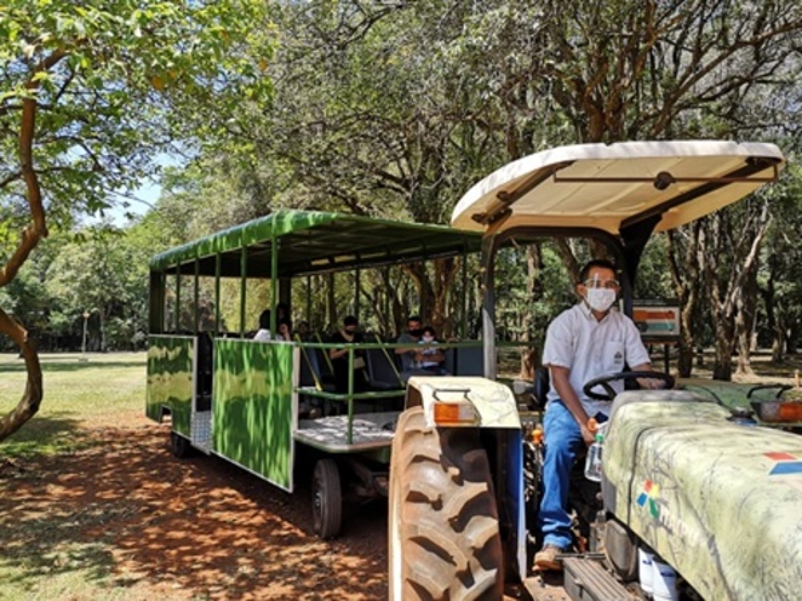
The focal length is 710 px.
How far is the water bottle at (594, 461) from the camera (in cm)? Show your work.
Edge pixels: (596, 434), (595, 482)
True span ≈ 21.3 cm
Span in pixels = sqrt((596 - 595)^2 + (482 - 434)^2) = 48 px
Distance from the camera = focal length * true span / span in pixels = 710 * 21.3 / 48 = 315.1 cm
